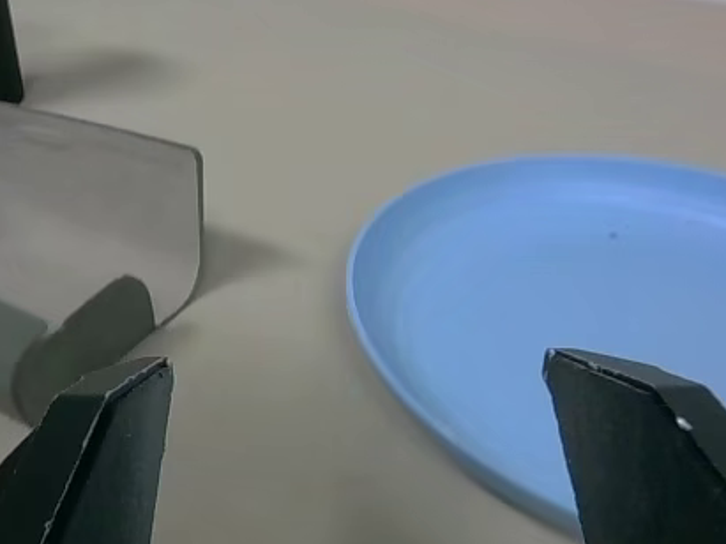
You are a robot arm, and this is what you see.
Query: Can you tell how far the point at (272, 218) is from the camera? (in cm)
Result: 28.4 cm
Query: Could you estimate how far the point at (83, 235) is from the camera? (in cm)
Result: 25.0 cm
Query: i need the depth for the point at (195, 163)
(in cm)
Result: 22.4 cm
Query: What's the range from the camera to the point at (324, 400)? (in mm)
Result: 206 mm
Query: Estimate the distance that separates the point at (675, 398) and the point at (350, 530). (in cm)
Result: 10.9 cm
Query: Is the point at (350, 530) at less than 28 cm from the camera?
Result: yes
